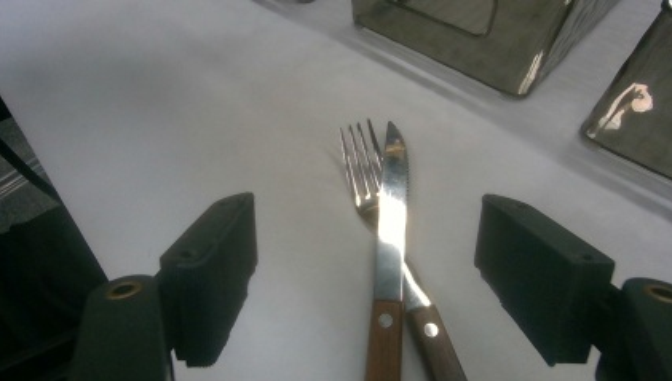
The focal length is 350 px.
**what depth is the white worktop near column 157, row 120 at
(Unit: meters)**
Around 0.244 m.

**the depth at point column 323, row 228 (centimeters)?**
Around 18.5 cm.

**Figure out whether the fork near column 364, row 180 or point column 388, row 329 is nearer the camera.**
Point column 388, row 329.

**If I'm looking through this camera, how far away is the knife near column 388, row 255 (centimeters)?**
Around 16.6 cm.

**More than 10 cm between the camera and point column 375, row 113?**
Yes.

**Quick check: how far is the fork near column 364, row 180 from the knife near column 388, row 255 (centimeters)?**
Around 5.0 cm.

